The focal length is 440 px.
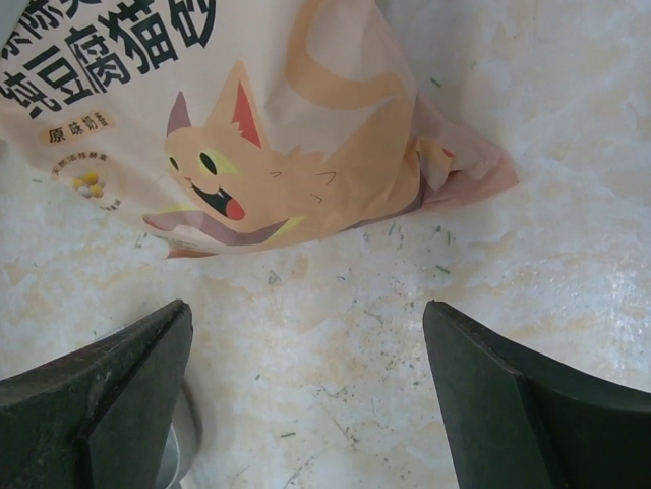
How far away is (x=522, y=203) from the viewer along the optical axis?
0.272 m

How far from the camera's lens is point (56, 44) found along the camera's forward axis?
0.192 meters

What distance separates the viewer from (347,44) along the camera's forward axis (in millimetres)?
163

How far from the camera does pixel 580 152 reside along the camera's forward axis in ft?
0.849

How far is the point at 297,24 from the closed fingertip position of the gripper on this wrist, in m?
0.097

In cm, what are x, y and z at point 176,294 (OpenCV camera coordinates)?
(-13.1, 4.4, 38.5)

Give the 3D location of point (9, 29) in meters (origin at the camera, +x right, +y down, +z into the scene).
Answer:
(-0.133, -0.091, 0.183)

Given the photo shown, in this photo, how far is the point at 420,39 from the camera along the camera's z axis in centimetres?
29.3

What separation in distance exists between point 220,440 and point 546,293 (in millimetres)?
284

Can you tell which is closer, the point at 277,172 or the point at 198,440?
the point at 277,172

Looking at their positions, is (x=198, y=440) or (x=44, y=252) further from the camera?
(x=44, y=252)

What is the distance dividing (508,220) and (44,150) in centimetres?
27.2

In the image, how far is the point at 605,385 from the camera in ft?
0.258

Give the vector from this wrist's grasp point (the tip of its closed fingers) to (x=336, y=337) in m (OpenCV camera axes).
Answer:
(0.013, 0.047, 0.177)

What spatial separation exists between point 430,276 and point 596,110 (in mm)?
138

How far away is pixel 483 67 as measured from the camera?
0.278 m

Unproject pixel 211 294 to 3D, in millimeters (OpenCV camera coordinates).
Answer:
(-96, 43, 370)

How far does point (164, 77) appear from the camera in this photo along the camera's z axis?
7.29 inches

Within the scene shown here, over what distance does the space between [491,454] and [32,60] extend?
0.242 metres

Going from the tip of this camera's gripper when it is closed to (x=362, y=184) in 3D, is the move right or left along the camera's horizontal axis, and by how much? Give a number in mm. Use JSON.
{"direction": "right", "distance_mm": 23}

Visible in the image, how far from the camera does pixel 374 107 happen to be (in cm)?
19.1

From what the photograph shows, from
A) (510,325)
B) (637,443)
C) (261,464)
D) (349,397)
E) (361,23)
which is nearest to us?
(637,443)

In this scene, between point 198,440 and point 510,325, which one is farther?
point 198,440

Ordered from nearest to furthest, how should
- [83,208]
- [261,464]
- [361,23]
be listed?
[361,23] → [261,464] → [83,208]

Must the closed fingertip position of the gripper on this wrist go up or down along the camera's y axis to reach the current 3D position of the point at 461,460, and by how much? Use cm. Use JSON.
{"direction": "down", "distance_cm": 3.5}

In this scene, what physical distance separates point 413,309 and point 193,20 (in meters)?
0.218

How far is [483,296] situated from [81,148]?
0.254 metres
